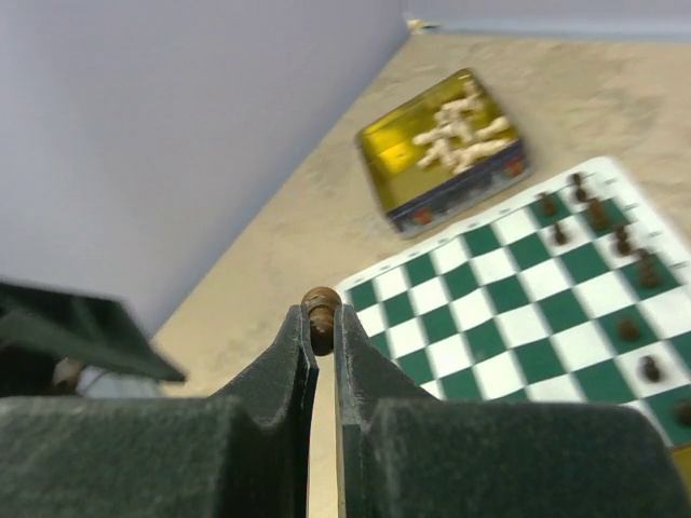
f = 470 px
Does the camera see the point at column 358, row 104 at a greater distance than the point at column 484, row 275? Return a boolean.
true
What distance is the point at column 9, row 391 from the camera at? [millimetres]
215
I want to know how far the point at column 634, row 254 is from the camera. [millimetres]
422
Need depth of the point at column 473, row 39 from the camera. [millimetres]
716
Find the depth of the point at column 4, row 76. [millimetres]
520
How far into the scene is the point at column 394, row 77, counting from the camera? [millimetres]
768
